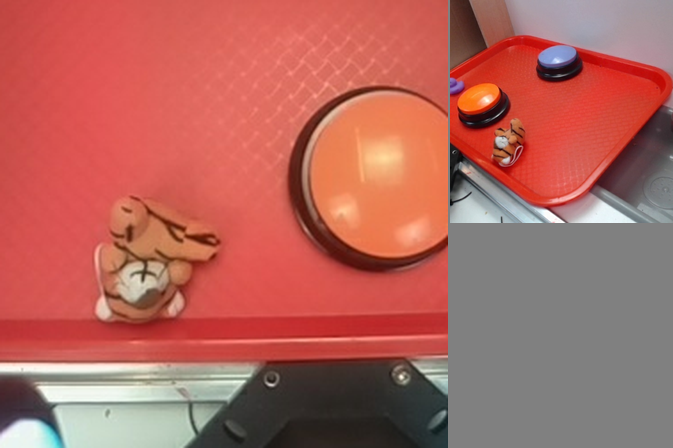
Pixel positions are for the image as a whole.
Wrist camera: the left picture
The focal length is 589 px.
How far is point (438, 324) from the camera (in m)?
0.276
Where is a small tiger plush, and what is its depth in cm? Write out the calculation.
Location: (152, 260)
Edge pixels: (129, 321), (171, 212)
Size in the image = √((171 - 129)² + (321 - 212)²) = 117 px
Physical size ≈ 5.3 cm
Distance from the camera = focal length · physical size / size in the image = 589 · 5.3 / 117 = 26.7 cm
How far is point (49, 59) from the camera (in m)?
0.289
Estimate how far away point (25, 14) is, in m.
0.291
